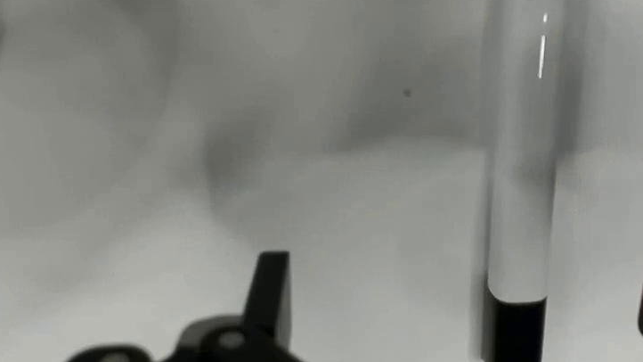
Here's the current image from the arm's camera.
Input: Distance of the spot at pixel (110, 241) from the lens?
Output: It's 8 inches away.
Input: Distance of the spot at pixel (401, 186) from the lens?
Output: It's 8 inches away.
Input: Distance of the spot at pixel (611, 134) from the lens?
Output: It's 8 inches away.
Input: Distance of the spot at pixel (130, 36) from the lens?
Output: It's 7 inches away.
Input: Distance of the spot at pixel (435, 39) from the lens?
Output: It's 7 inches away.
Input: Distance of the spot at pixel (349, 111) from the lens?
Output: It's 8 inches away.
